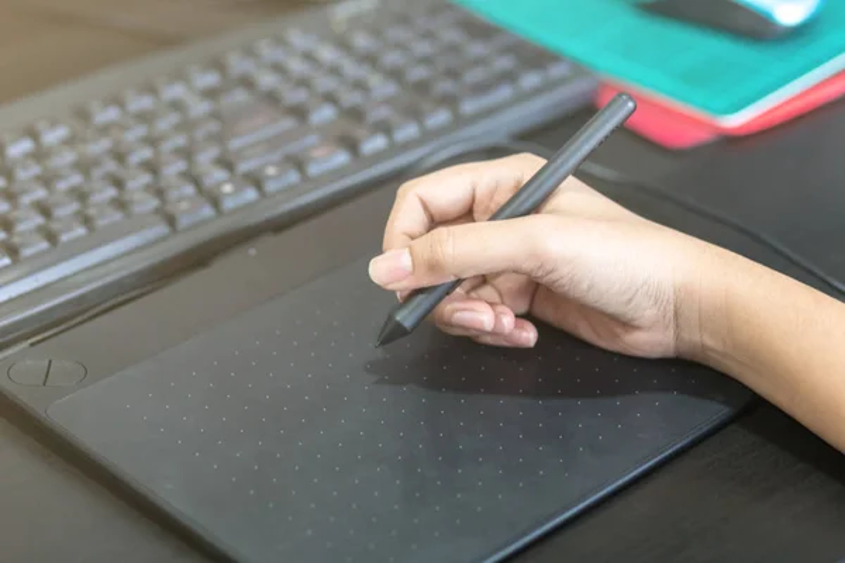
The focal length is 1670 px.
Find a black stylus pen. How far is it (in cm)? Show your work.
Location: (517, 209)
Endpoints: (376, 344), (630, 96)
Size in pixels = √((630 − 376)² + (344 − 96)²) = 355 px
Real size ≈ 13.0 cm
Distance from the camera = focal length × real size / size in pixels = 1670 × 13.0 / 355 = 61.2 cm
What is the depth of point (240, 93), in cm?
74.2
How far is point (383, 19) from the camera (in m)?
0.81
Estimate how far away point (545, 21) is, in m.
0.83
